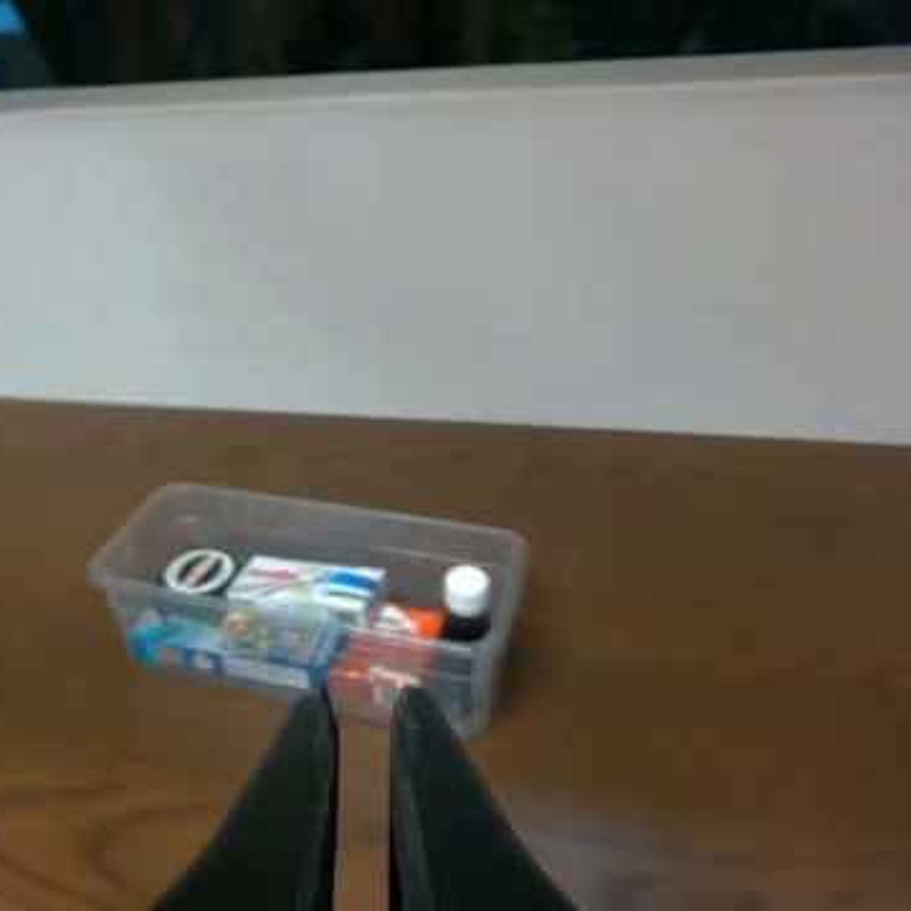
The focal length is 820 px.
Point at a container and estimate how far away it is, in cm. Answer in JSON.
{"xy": [193, 517], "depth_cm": 71.4}
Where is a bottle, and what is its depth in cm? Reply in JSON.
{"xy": [466, 583], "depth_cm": 56.3}
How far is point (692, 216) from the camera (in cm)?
78.1
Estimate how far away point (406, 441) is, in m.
0.93
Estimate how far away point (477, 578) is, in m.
0.56
